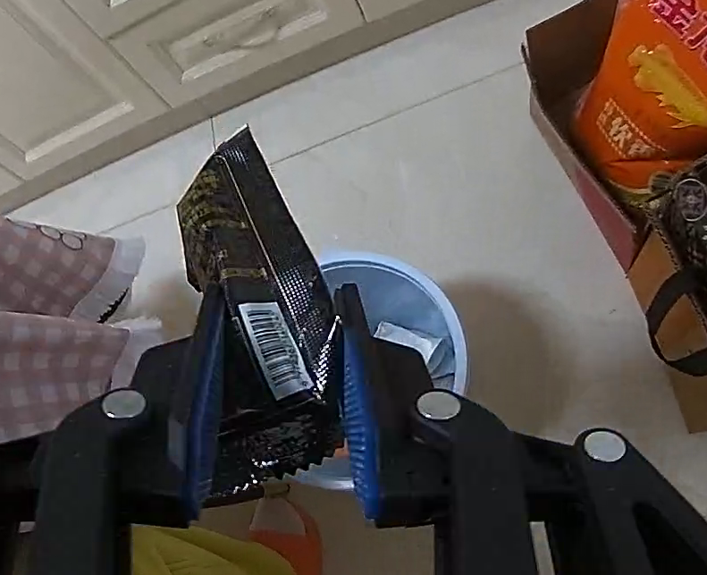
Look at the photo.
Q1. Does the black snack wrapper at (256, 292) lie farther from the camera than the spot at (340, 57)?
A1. no

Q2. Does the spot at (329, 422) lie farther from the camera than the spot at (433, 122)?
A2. no

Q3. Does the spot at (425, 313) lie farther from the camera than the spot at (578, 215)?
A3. no

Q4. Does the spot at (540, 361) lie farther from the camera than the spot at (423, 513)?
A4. yes

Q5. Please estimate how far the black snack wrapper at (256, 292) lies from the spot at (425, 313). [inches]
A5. approximately 21.6 inches

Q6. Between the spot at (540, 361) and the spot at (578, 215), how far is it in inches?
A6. approximately 8.8 inches

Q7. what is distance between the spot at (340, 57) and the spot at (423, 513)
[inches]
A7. approximately 39.0 inches

